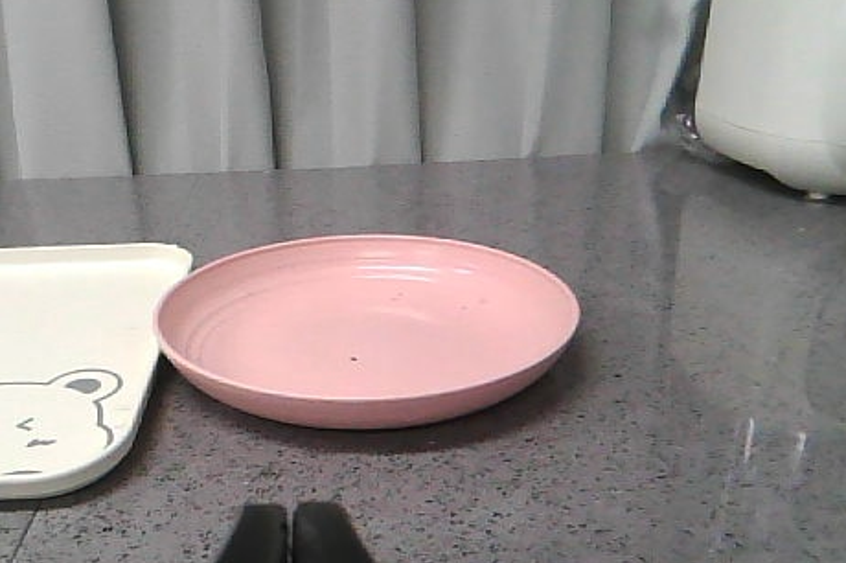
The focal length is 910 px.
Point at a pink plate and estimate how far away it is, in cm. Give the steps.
Position in the image: (355, 333)
Opposite edges: (157, 332), (572, 332)
Size in the image = 572 − 157 = 415 px
Real size ≈ 18.5 cm
Depth = focal length × real size ÷ size in the image = 910 × 18.5 ÷ 415 = 40.6 cm
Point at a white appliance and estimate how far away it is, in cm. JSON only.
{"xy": [789, 91], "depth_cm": 60.1}
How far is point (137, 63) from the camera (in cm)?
78.2
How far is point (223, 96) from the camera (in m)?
0.777
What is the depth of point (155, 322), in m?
0.416
